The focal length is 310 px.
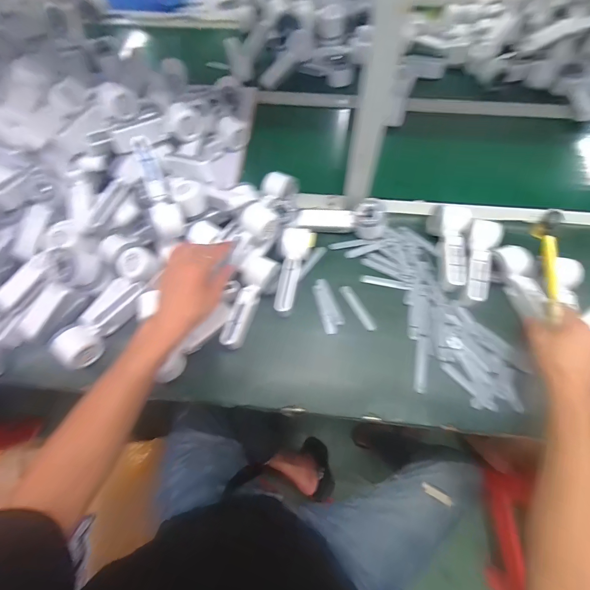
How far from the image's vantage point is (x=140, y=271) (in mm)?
531

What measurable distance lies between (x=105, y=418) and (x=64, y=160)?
0.47 m

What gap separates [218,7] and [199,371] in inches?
41.86

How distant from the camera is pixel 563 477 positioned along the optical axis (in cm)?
34.2

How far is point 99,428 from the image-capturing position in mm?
345

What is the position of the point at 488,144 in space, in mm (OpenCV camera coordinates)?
(522, -408, 837)

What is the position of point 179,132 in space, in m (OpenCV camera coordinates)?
(-0.224, -0.313, 0.599)

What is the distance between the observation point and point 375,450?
1039 mm

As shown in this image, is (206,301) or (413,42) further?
(413,42)

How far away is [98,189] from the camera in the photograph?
58.5 cm

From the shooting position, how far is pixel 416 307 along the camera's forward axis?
55.1 cm

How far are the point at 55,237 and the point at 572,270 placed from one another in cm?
87.8

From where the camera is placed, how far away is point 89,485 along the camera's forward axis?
0.35 metres

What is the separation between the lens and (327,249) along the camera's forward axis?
0.60 metres

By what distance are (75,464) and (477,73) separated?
3.765 feet

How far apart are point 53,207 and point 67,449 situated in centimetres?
44.9

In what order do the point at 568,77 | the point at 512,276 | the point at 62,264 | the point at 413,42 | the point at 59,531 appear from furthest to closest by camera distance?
the point at 413,42 > the point at 568,77 > the point at 512,276 > the point at 62,264 > the point at 59,531

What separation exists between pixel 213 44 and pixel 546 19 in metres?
1.00

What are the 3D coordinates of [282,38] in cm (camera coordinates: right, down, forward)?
(-3.4, -67.7, 81.8)

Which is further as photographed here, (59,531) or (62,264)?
(62,264)

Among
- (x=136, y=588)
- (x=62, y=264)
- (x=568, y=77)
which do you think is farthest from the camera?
(x=568, y=77)

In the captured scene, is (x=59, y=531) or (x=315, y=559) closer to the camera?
(x=59, y=531)

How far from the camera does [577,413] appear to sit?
1.223ft
